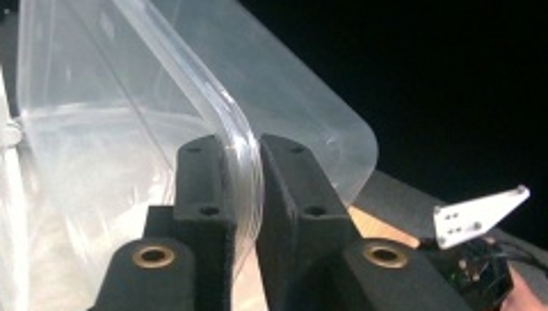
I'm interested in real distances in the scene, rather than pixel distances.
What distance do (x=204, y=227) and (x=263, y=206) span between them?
0.95 inches

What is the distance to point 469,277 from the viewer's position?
49.5 cm

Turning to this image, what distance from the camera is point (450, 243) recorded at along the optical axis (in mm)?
484

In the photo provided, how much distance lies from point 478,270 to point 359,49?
0.96m

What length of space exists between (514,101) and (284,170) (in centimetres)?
133.9

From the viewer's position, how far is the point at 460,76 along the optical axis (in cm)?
131.6

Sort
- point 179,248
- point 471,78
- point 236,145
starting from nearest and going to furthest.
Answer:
point 179,248 < point 236,145 < point 471,78

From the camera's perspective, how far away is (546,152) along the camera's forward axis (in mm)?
1333

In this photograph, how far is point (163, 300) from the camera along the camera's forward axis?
61 millimetres

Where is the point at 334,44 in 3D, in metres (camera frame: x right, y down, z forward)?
(0.157, -0.301, 1.395)

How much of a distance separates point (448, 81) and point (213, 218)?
1340mm

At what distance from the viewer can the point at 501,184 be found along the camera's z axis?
1.43 meters

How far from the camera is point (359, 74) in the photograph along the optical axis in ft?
4.63

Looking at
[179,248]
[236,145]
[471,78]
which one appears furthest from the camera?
[471,78]

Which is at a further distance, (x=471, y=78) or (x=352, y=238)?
(x=471, y=78)

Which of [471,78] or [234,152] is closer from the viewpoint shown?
[234,152]

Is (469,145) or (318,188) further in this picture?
(469,145)

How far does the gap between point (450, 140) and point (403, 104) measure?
6.23 inches

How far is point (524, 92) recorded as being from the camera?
1280mm

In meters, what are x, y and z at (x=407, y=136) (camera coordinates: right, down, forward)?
(0.361, -0.053, 1.450)

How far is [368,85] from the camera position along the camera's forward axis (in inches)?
55.82

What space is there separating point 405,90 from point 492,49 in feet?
0.72

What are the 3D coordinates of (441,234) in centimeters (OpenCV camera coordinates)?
(15.4, 7.4, 49.4)
